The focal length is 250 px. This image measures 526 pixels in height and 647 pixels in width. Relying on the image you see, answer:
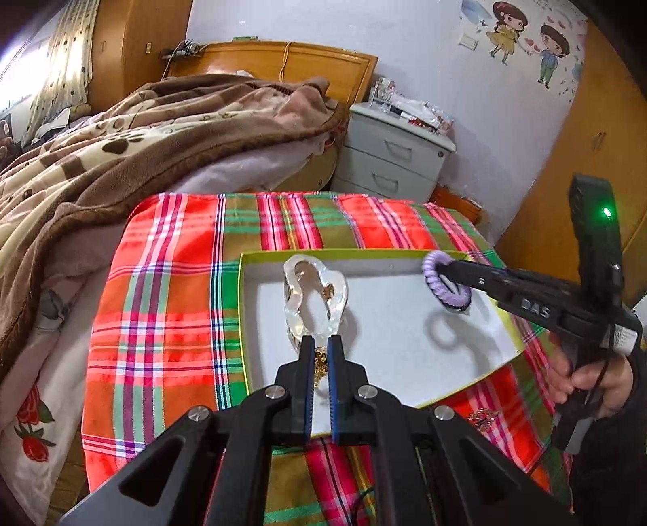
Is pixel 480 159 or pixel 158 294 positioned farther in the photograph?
pixel 480 159

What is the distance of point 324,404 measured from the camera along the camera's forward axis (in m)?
0.164

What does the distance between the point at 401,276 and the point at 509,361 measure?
156mm

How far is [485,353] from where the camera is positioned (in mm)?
224

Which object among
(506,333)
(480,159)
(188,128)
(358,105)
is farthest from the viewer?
(480,159)

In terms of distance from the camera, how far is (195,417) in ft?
0.200

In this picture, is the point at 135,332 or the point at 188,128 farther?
the point at 188,128

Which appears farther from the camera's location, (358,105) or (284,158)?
(358,105)

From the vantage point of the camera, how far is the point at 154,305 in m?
0.181

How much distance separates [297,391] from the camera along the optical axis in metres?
0.080

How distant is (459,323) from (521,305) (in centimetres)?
14.1

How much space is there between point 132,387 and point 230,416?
0.432ft

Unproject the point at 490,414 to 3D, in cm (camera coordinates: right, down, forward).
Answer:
(16.9, 13.5, 17.6)

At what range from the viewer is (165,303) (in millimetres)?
187

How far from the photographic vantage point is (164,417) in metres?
0.128

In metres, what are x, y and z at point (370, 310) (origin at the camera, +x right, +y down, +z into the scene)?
(0.047, 0.031, 0.230)

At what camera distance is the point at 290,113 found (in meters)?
0.690

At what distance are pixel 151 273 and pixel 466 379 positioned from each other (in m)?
0.320

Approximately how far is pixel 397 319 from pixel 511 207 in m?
1.405

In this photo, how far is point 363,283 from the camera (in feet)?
0.827

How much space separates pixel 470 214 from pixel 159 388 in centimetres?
131.2

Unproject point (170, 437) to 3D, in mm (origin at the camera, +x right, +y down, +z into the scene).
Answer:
(-42, 45, 50)

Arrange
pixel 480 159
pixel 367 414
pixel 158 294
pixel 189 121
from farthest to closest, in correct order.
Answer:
pixel 480 159 > pixel 189 121 > pixel 158 294 > pixel 367 414
